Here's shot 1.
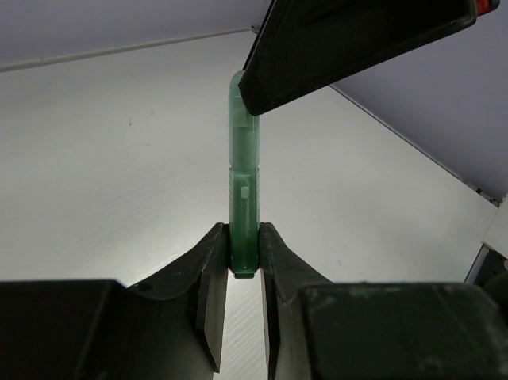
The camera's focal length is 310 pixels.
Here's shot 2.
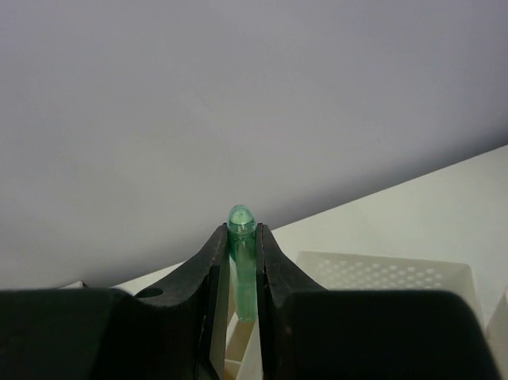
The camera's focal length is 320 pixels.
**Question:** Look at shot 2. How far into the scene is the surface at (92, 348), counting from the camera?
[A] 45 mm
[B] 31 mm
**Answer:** B

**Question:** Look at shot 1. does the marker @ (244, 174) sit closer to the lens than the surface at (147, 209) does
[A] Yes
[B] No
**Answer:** A

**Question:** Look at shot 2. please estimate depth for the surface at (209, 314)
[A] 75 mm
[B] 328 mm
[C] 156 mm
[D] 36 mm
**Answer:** A

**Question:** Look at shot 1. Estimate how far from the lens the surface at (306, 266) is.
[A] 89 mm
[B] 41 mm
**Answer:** A

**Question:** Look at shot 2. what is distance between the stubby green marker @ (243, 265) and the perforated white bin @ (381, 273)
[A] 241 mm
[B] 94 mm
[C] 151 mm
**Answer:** C

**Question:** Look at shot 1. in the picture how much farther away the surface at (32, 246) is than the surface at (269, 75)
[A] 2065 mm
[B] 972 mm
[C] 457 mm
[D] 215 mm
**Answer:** D

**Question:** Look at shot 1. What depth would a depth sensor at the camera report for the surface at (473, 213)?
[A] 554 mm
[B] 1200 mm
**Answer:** A

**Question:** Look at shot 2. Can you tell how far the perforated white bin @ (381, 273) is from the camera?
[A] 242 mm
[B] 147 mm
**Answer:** A

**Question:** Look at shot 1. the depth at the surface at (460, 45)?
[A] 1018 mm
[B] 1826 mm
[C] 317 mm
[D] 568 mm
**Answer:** D

